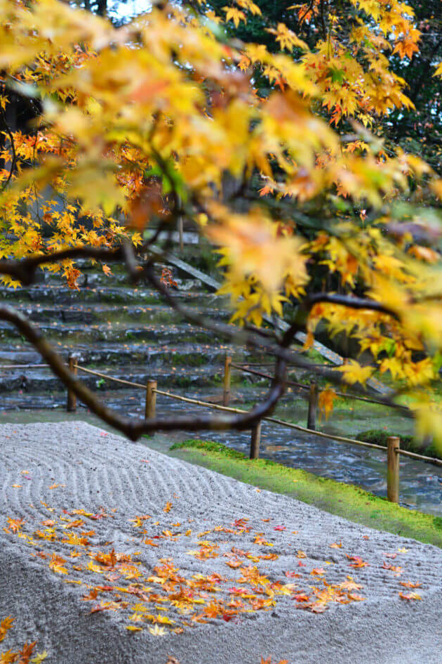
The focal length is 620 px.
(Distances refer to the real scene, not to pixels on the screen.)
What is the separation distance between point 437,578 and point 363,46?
3.66m

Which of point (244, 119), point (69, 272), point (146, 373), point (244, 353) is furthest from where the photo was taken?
point (244, 353)

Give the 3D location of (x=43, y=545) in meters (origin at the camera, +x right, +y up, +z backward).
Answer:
(-1.20, -1.45, -4.22)

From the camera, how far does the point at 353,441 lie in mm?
5661

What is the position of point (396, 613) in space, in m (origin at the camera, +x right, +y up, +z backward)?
(1.00, -1.60, -3.57)

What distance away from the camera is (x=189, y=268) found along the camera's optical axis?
1598 centimetres

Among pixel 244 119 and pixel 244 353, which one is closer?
pixel 244 119

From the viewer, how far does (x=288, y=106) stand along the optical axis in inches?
44.9

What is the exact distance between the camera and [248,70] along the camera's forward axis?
4671 mm

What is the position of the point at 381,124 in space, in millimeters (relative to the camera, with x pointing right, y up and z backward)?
(2496, 3223, -9691)

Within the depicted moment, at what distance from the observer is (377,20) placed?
12.9 feet

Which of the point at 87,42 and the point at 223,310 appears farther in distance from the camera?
the point at 223,310

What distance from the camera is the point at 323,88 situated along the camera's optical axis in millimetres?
3771

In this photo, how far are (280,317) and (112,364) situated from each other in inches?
158

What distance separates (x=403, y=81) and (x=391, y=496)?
3.73 m

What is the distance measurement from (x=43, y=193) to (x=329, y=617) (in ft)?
44.0

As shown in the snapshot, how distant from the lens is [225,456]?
23.1ft

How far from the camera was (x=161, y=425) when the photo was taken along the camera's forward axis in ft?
4.84

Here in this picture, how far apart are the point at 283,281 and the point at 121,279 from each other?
13392 mm

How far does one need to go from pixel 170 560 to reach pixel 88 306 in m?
10.0

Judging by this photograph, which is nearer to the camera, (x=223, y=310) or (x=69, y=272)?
(x=69, y=272)

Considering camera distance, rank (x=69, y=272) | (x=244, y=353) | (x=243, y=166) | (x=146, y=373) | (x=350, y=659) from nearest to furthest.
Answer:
1. (x=243, y=166)
2. (x=350, y=659)
3. (x=69, y=272)
4. (x=146, y=373)
5. (x=244, y=353)

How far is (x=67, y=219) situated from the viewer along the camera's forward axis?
521 centimetres
